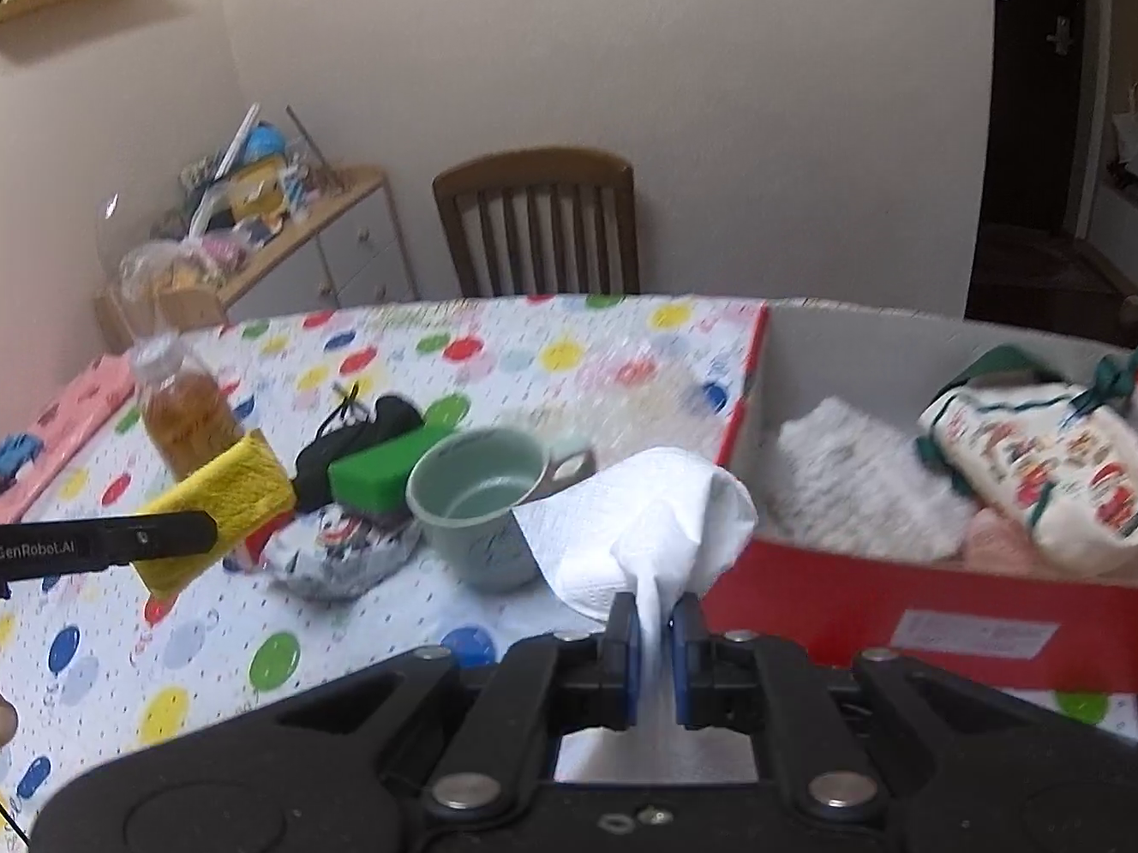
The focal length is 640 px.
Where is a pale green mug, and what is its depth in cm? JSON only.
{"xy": [464, 490], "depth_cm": 41.2}
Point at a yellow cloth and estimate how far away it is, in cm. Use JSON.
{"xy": [244, 486], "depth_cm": 23.9}
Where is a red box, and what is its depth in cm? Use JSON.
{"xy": [1025, 633], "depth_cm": 26.1}
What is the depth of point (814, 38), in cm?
99.1
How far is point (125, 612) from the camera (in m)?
0.39
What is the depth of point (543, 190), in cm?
124.2
